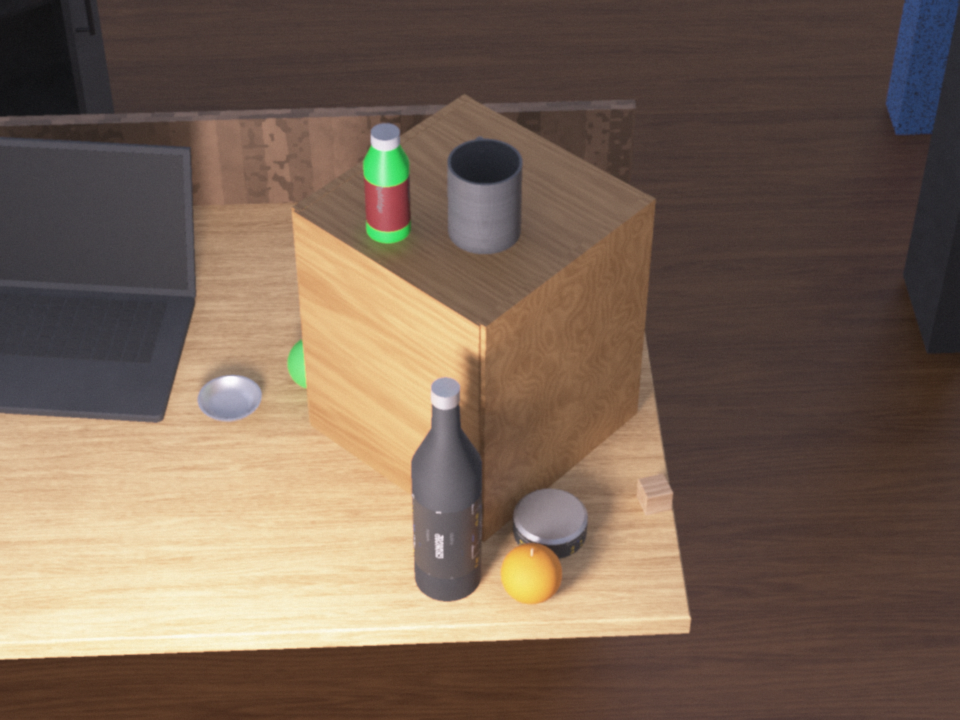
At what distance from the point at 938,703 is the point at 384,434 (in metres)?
1.267

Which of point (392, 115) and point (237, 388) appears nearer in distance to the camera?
point (237, 388)

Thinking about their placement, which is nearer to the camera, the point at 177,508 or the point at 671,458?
the point at 177,508

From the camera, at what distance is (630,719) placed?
3073 mm

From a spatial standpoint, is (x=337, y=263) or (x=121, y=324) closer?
(x=337, y=263)

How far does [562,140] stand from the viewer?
263.2cm

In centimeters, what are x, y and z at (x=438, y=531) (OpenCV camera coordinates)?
(-4.5, 18.5, 210.1)

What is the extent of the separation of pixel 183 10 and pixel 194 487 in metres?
2.401

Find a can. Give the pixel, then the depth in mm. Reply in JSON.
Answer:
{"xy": [551, 521], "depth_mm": 2223}

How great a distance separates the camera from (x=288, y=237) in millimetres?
2632

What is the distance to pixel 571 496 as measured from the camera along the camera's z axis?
2250 mm

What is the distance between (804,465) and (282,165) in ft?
4.148

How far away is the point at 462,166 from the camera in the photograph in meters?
2.095

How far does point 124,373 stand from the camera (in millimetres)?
2426

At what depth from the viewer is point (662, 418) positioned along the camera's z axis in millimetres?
3548

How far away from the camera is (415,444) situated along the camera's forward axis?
222.8 centimetres

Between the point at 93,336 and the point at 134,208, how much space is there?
17.1cm

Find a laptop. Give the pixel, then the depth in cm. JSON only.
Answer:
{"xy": [94, 277], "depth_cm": 252.6}

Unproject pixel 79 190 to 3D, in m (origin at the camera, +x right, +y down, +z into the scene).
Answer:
(-0.508, -0.215, 2.476)
